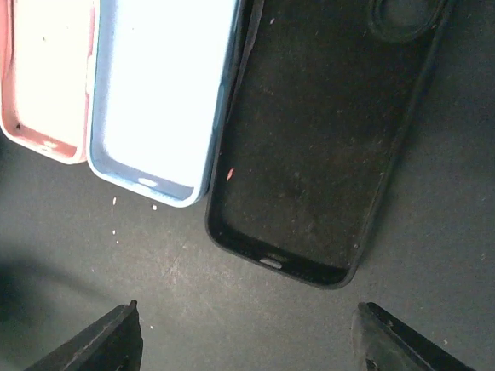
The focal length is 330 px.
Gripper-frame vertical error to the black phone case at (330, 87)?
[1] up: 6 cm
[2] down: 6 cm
[1]
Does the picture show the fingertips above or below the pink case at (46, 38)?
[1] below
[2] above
[1]
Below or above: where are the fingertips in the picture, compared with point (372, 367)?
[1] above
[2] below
[1]
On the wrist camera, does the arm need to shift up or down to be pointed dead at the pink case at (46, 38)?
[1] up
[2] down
[1]
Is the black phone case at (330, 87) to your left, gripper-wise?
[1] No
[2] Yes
[1]
